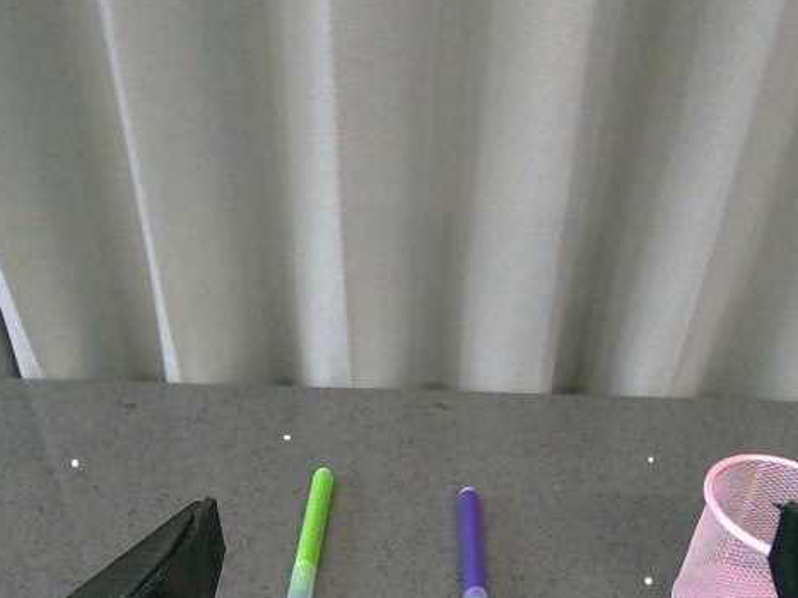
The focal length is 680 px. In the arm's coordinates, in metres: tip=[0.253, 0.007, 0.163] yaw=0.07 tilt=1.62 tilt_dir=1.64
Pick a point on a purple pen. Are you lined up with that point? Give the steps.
Purple pen: pixel (472, 564)
Spot straight below the gripper: below the picture
Gap right in the picture ≈ 0.029 m
Gap up in the picture ≈ 0.270 m
Picture right, in the arm's axes = (cos(yaw), sin(yaw)) = (cos(0.07), sin(0.07)) = (0.998, 0.070)
Picture up, in the arm's axes = (-sin(yaw), cos(yaw)) = (-0.070, 0.998)
Move = gap right × picture right + gap up × picture up = 0.029 × (0.998, 0.070) + 0.270 × (-0.070, 0.998) = (0.010, 0.271) m
Target = tip + move = (0.253, 0.007) + (0.010, 0.271) = (0.263, 0.278) m
Length of the move = √(0.010² + 0.271²) = 0.271 m
Lined up (within 0.02 m)? 0.271 ≥ 0.02, so no
